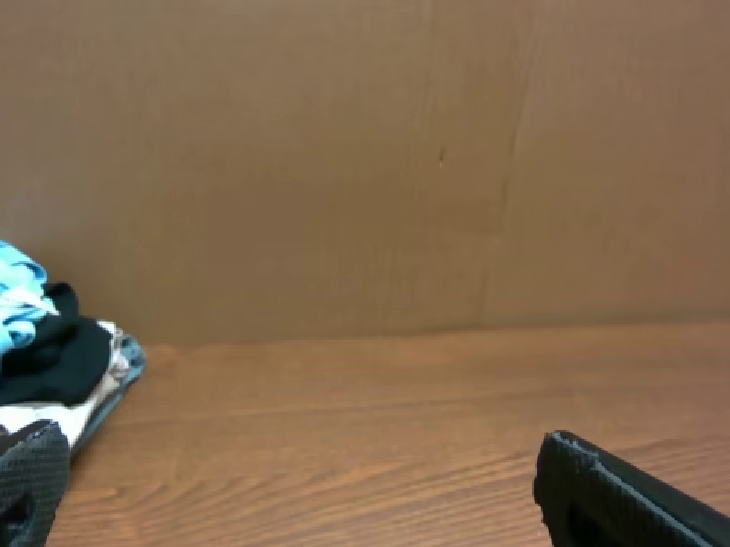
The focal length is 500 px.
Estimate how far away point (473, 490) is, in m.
0.416
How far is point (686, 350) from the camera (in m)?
0.667
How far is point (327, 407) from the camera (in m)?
0.522
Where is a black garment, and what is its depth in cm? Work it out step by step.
Location: (52, 371)
Edge pixels: (31, 344), (96, 383)
Span in pixels = sqrt((96 - 31)^2 + (383 - 344)^2) = 76 px
Real span ≈ 6.2 cm
Distance from the camera = focal length * real span / span in pixels = 500 * 6.2 / 76 = 40.8 cm
